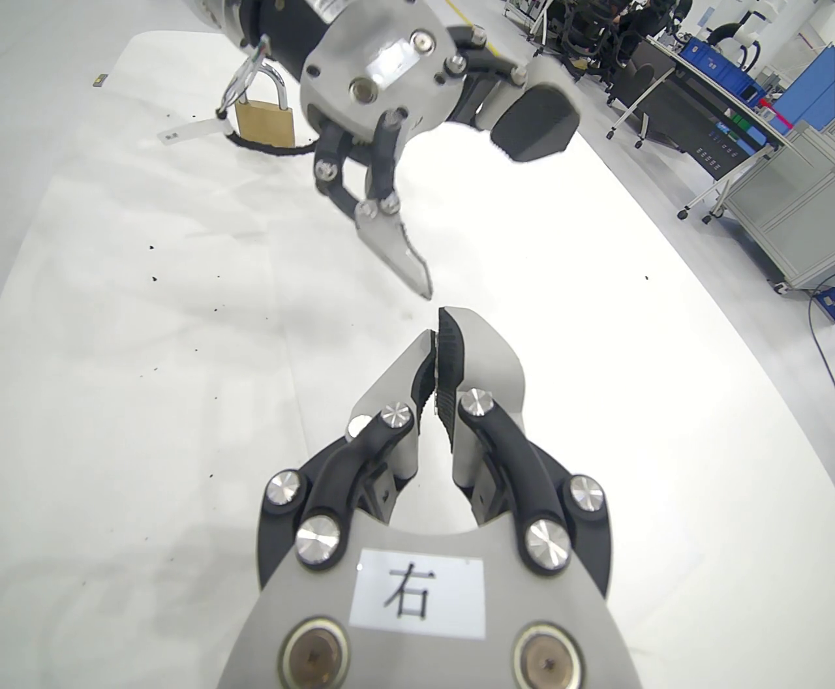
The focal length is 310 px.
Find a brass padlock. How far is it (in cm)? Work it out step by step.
Position in the image: (262, 122)
Opposite edges: (236, 113), (287, 103)
Span in pixels = √((287 − 236)² + (113 − 103)²) = 52 px
True span ≈ 4.2 cm
Distance from the camera = focal length × true span / span in pixels = 310 × 4.2 / 52 = 25.0 cm
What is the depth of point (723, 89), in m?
1.95
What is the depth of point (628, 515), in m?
0.18
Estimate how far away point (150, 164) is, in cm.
23.9
